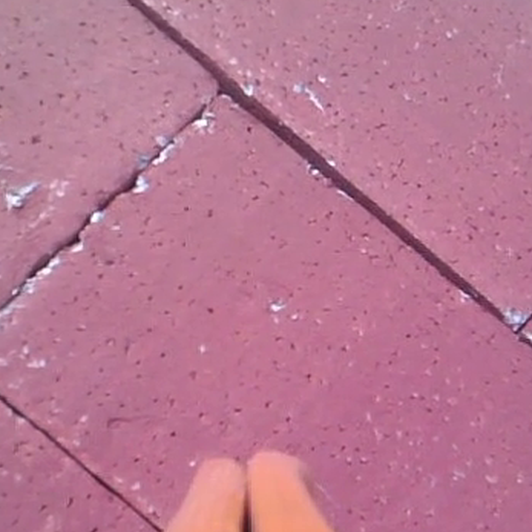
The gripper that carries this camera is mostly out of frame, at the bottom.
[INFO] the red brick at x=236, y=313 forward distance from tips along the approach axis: 109 mm
